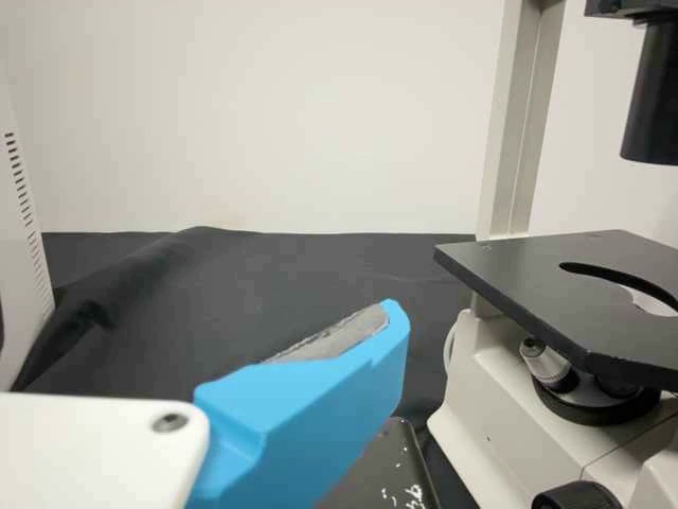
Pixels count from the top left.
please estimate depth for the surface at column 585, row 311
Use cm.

approximately 25.9 cm

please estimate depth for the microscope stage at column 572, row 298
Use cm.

approximately 27.3 cm

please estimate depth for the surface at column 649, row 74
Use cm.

approximately 24.6 cm

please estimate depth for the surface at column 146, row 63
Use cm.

approximately 86.5 cm

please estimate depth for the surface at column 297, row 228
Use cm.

approximately 96.2 cm

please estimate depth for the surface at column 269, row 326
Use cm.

approximately 60.5 cm

